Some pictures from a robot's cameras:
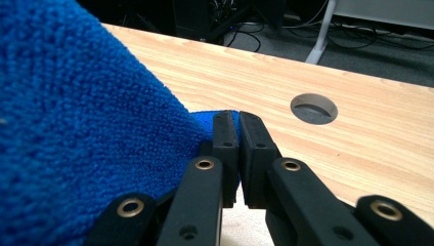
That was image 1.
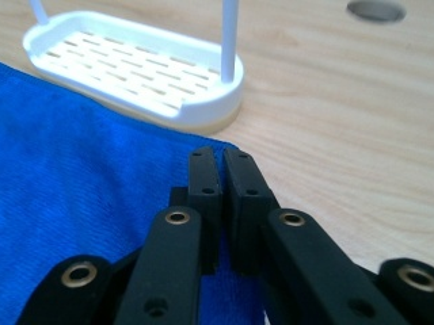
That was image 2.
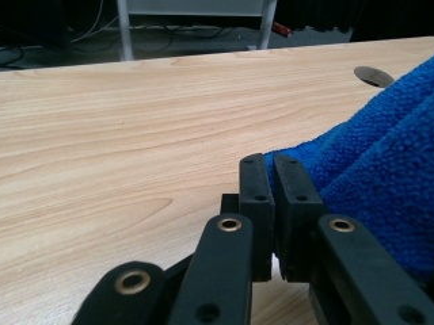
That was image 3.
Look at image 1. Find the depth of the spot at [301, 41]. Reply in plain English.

The camera sees the spot at [301, 41] at a depth of 1529 mm.

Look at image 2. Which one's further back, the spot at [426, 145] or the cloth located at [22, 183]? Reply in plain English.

Comparing how far the spot at [426, 145] and the cloth located at [22, 183] are from the camera, the farther is the spot at [426, 145].

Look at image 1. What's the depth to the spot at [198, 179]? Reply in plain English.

The spot at [198, 179] appears at a camera distance of 65 mm.

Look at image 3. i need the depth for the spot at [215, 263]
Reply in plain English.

Seen from the camera, the spot at [215, 263] lies at a depth of 58 mm.

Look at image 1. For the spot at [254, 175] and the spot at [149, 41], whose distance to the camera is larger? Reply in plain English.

Of the two, the spot at [254, 175] and the spot at [149, 41], the farther is the spot at [149, 41].

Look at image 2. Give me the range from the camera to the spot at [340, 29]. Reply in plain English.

The spot at [340, 29] has a depth from the camera of 259 mm.

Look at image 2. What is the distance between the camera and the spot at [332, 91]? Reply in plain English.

The depth of the spot at [332, 91] is 206 mm.

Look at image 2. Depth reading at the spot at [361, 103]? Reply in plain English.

The picture puts the spot at [361, 103] at a depth of 198 mm.

